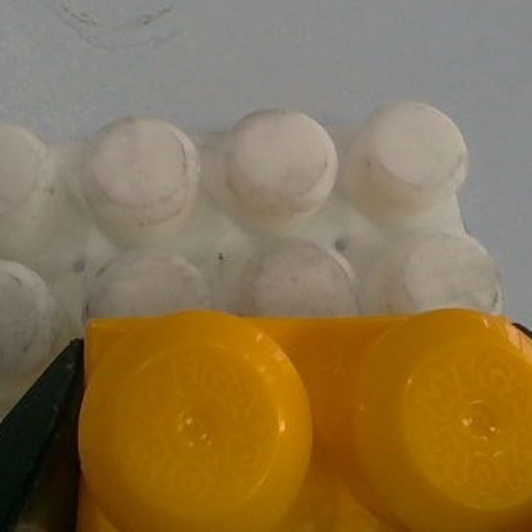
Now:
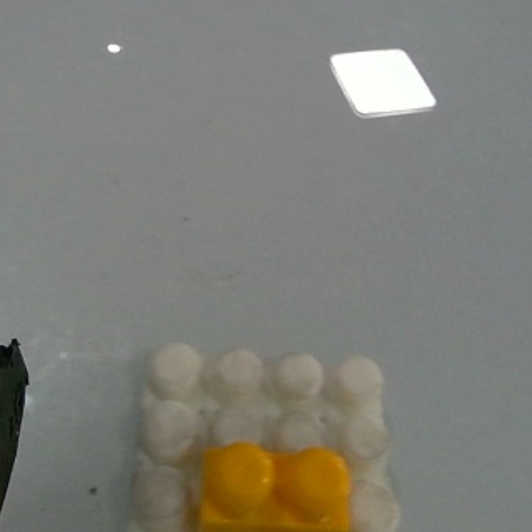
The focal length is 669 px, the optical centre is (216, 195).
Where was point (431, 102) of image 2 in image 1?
out of view
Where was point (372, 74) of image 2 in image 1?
out of view
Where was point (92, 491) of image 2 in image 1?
out of view
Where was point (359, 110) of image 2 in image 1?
out of view
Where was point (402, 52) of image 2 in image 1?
out of view
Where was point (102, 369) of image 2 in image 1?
out of view
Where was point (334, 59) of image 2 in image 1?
out of view
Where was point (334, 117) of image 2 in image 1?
out of view
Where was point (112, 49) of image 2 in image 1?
out of view
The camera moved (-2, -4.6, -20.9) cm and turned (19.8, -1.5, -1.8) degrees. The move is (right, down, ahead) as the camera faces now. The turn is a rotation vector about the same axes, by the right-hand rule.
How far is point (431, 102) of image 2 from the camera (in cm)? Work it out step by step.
Same point in image 1: out of view, so can't triangulate
Depth: about 55.3 cm
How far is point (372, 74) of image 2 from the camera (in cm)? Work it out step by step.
Same point in image 1: out of view, so can't triangulate
Depth: about 57.3 cm
